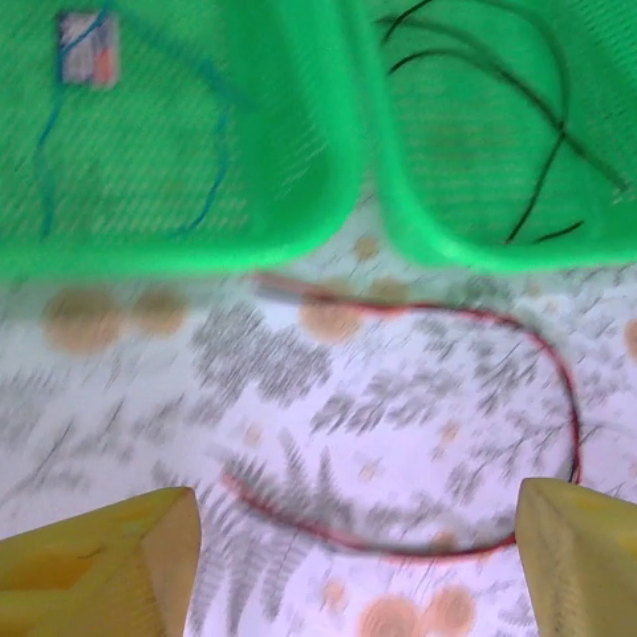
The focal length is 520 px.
To hide the small tag at [92, 56], which half of the photo should you cover, the left or right? Answer: Left.
Would a gripper starting at the right edge of the image have more or less risk of hitting the small tag at [92, 56] than one at the left edge? Answer: Less.
